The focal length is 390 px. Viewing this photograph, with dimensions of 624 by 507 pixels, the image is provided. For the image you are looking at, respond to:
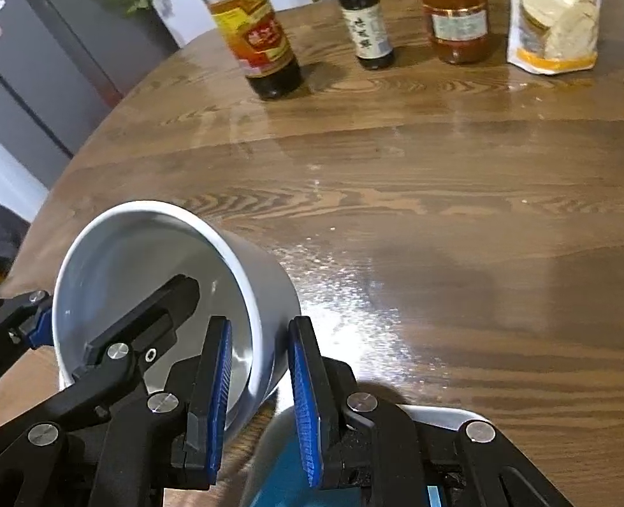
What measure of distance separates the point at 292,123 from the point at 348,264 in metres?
0.186

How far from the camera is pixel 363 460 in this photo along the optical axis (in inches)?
2.76

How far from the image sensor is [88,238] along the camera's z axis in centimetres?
11.5

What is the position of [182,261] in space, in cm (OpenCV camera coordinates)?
(-4.7, 0.3, 13.9)

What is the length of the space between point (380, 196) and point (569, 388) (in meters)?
0.209

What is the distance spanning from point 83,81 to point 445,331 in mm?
1294

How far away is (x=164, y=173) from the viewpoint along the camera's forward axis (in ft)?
1.396

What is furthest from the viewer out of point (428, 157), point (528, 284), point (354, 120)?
point (354, 120)

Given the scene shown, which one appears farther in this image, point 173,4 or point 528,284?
point 173,4

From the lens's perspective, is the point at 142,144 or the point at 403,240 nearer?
the point at 403,240

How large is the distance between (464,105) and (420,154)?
78mm

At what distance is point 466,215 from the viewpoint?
285 mm

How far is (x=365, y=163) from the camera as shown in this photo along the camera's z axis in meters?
0.342

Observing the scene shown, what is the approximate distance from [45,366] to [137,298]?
295 mm

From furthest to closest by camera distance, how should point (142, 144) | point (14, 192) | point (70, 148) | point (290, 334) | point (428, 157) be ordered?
1. point (14, 192)
2. point (70, 148)
3. point (142, 144)
4. point (428, 157)
5. point (290, 334)

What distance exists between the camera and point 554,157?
284mm

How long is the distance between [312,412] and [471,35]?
1.291 ft

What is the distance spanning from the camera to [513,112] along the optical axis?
321 millimetres

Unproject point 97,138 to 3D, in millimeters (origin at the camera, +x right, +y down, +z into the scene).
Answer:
(-340, -182, 542)

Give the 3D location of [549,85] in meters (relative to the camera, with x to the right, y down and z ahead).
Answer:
(0.250, -0.163, 0.323)

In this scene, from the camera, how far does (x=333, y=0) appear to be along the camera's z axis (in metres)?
0.539

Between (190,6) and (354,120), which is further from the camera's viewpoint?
(190,6)

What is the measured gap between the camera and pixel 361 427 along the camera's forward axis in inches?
3.03
